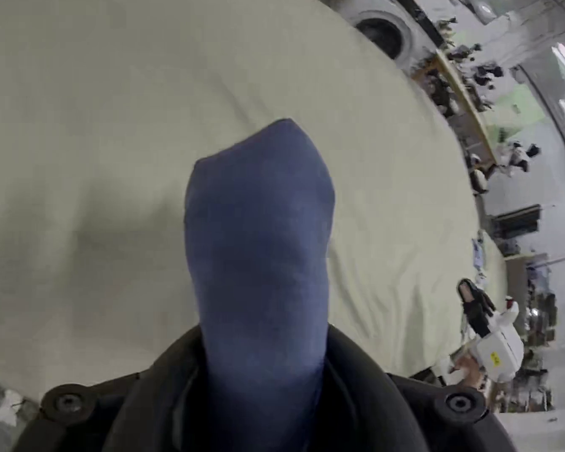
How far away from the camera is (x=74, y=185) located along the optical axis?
6.44 inches

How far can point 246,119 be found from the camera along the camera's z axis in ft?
0.959

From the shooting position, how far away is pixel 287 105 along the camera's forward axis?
0.345m

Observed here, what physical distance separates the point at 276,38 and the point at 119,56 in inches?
11.99

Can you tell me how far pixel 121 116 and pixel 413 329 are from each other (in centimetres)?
62.6

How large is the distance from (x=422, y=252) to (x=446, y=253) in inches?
7.79

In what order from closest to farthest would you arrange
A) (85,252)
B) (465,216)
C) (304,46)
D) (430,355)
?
(85,252) < (304,46) < (430,355) < (465,216)

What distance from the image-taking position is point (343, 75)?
485mm

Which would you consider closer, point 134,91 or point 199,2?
point 134,91

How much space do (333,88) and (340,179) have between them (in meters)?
0.217

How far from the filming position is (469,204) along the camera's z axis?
975 millimetres

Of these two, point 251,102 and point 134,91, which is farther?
point 251,102

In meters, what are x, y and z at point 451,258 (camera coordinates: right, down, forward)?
(0.545, 0.113, 0.653)

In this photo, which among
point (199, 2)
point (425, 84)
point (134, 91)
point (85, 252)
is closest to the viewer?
point (85, 252)

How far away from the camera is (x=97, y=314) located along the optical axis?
0.160 meters

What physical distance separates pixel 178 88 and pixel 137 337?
0.279 m

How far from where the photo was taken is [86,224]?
16.7 centimetres

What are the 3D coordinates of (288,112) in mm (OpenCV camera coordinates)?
(12, -175, 343)

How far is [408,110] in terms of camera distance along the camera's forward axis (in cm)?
69.4

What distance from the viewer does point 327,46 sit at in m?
0.485

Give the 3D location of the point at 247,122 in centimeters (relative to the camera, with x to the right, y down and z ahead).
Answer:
(-4.5, -13.5, 29.2)

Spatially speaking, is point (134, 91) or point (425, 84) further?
point (425, 84)
